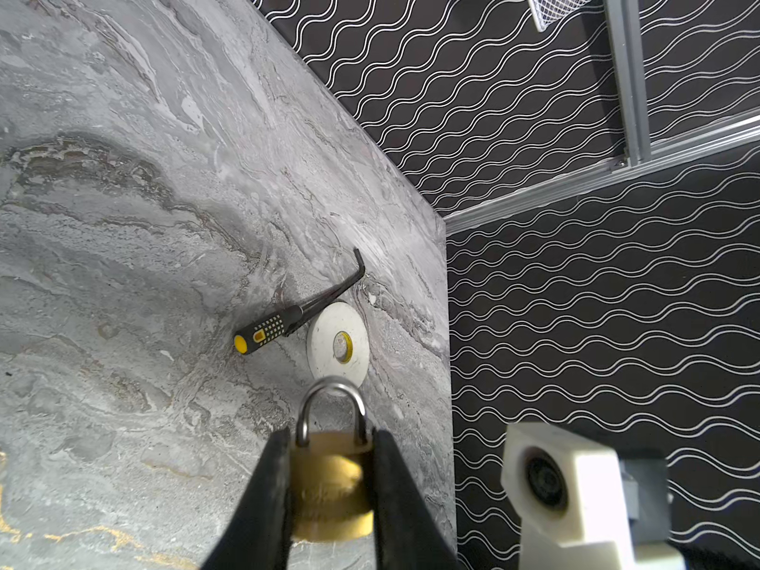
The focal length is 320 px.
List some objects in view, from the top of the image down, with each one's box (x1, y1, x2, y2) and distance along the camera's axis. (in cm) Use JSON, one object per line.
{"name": "black yellow hex key", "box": [234, 248, 365, 354], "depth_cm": 36.4}
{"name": "white tape roll", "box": [307, 302, 370, 387], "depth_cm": 44.6}
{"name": "metal U-shaped hook", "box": [296, 376, 367, 447], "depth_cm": 8.8}
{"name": "white camera", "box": [501, 422, 685, 570], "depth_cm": 10.6}

